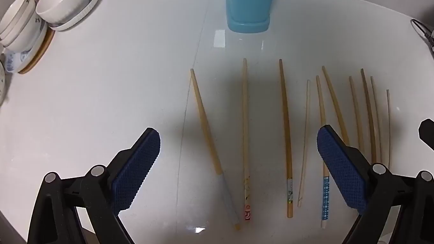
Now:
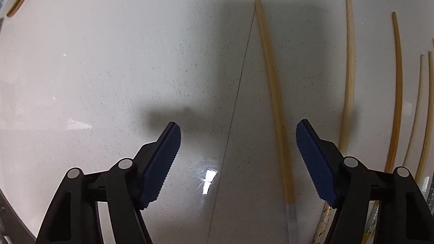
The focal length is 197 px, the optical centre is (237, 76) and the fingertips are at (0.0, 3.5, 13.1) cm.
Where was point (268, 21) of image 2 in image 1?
[198, 82]
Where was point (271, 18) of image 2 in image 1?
[200, 82]
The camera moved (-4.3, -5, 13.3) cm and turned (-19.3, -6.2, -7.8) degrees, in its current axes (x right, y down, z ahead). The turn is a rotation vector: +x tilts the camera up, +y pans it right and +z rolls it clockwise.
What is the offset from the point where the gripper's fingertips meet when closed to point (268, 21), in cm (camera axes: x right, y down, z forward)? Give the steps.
In image 1: (198, 82)
Lens distortion: small
With the camera's turn undone = (198, 82) rotated by (19.3, 6.2, 7.8) degrees = (223, 10)
Shift in x = 223 - 268 = -45 px
Pixels from centre = 223 - 237 = -14 px
Depth = (focal length * move right - pixels from centre * move ahead) / shift = (197 * (-4.3) - (-14) * 13.3) / (-45) = (-847.1 - (-186.2)) / (-45) = -660.9 / (-45) = 14.7 cm
Right of the camera = (x - centre x) * depth / focal length = (268 - 237) * 14.7 / 197 = 2.3 cm
Down from the camera = (y - centre y) * depth / focal length = (21 - 76) * 14.7 / 197 = -4.1 cm
From the fingertips = (right, down, depth) - fingertips = (2.3, -4.1, 14.7) - (0.0, 3.5, 13.1) = (2.3, -7.6, 1.6) cm
Between the fingers? no
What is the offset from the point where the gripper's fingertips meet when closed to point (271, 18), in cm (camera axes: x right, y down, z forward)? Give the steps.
In image 1: (200, 82)
Lens distortion: small
With the camera's turn undone = (200, 82) rotated by (19.3, 6.2, 7.8) degrees = (225, 10)
Shift in x = 225 - 271 = -46 px
Pixels from centre = 225 - 237 = -12 px
Depth = (focal length * move right - pixels from centre * move ahead) / shift = (197 * (-4.3) - (-12) * 13.3) / (-46) = (-847.1 - (-159.6)) / (-46) = -687.5 / (-46) = 14.9 cm
Right of the camera ~ 2.7 cm
Down from the camera ~ -4.6 cm
From the fingertips = (right, down, depth) - fingertips = (2.7, -4.6, 14.9) - (0.0, 3.5, 13.1) = (2.7, -8.1, 1.8) cm
Between the fingers? no
